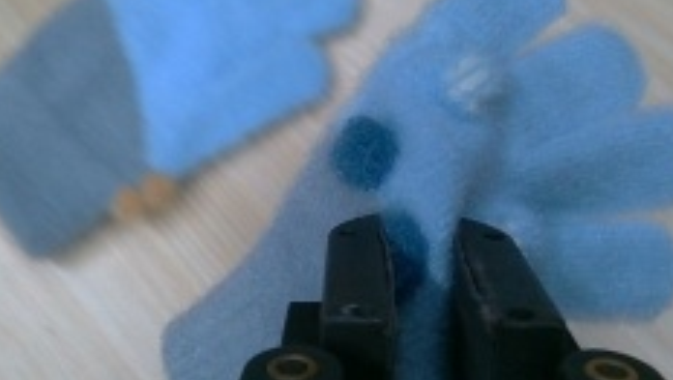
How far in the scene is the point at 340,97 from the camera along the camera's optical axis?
0.656ft

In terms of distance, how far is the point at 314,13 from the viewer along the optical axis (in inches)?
7.91

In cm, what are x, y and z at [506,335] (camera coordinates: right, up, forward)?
(2.0, -1.7, 7.1)

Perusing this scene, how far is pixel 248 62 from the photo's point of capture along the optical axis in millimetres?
196

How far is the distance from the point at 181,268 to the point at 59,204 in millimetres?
39

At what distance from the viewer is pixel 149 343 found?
0.601 feet

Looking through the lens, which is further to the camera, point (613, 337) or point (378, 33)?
point (378, 33)

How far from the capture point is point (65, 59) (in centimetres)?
19.1

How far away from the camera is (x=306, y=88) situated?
0.195 metres

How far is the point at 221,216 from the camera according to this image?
0.630ft

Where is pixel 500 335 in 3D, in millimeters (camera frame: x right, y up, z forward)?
(19, -17, 71)

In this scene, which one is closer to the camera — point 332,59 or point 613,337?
point 613,337

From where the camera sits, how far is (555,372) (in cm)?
7.1

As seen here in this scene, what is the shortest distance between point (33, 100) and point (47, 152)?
0.055 feet

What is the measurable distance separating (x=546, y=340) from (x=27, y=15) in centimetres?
20.6

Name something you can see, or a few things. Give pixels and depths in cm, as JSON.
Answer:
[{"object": "grey cuff", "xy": [50, 123], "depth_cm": 18.7}]

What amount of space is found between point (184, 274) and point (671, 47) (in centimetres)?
16.6
